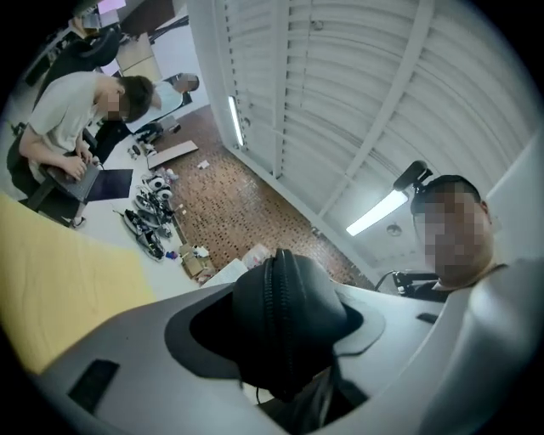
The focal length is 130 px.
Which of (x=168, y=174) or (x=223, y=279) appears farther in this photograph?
(x=168, y=174)

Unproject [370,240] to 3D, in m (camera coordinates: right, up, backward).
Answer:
(1.934, -0.414, -2.263)

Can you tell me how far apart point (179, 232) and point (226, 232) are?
1188mm

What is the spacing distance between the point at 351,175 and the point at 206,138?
16.355 ft

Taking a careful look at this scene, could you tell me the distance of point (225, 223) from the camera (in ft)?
9.033

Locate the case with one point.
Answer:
(297, 306)

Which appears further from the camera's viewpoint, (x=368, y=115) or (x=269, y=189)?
(x=269, y=189)

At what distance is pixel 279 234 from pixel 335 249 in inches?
48.76

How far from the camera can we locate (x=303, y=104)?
4.959ft

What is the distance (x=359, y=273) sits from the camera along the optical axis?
2349 millimetres

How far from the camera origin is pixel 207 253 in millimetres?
2445

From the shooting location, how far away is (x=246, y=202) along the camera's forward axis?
2.970 metres

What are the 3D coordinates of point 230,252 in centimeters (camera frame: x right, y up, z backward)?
(-91.0, -67.5, -250.1)

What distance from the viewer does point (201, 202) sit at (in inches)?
116.54

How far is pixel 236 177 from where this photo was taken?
328.1cm

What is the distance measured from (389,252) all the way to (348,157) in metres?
1.990

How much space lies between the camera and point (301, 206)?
2936 millimetres

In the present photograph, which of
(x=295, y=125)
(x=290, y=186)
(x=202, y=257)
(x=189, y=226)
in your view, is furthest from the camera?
(x=290, y=186)
